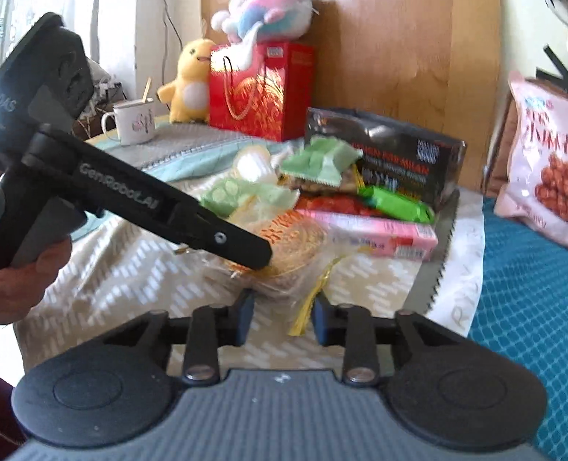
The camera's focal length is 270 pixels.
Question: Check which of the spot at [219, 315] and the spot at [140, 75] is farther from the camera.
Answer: the spot at [140, 75]

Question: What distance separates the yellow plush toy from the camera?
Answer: 529 millimeters

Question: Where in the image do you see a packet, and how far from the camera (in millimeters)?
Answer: [287, 247], 159 millimeters

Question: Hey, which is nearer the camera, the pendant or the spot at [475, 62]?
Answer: not in view

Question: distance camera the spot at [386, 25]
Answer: 355 millimeters

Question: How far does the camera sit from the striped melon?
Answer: no striped melon in view

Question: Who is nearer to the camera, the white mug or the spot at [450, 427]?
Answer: the spot at [450, 427]

